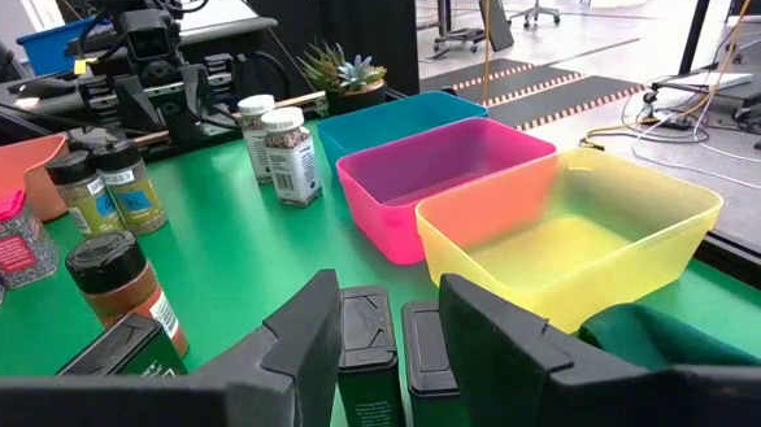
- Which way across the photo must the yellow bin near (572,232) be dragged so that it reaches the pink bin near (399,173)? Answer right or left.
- left
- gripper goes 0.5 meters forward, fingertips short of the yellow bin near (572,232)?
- no
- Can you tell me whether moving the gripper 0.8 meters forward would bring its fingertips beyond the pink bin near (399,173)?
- yes
